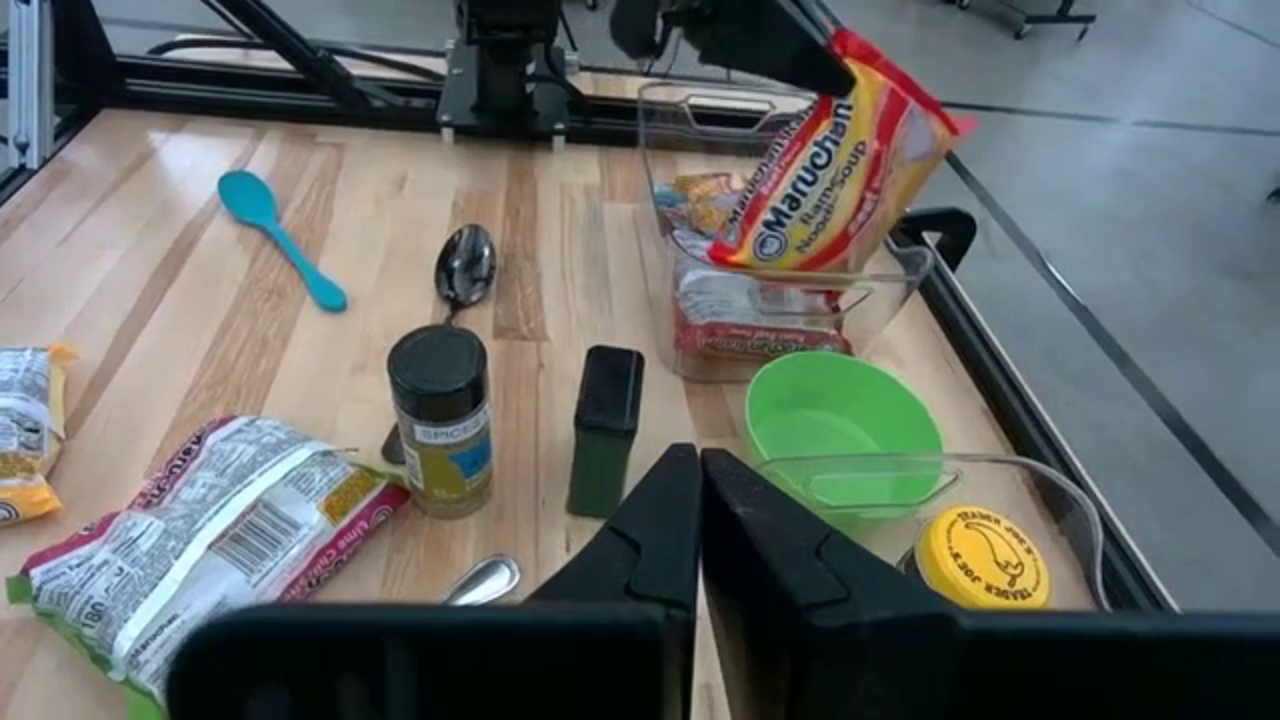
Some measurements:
Which side of the frame, right or left, would you cut away to lose the snack packet at (x=33, y=367) while keeping the spice jar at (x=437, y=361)? left
If the spice jar were slid straight toward the snack packet at (x=33, y=367), would it move left or right across the image? left
